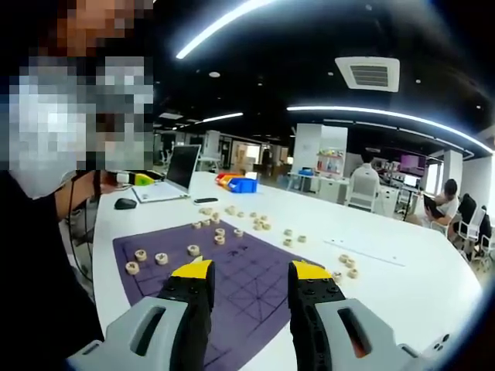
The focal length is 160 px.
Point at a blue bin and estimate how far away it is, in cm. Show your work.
Pixel: (237, 185)
Opposite edges: (228, 185), (256, 185)
Size in the image = 256 - 228 = 28 px
Real size: about 17.5 cm
Distance = focal length * real size / size in the image = 160 * 17.5 / 28 = 100.0 cm
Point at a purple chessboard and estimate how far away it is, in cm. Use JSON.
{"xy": [250, 313], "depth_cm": 19.4}
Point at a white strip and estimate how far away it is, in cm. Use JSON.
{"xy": [334, 107], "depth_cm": 318.9}
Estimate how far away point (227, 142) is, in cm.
525.2
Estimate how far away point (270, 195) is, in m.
1.003
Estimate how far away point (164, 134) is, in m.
5.022
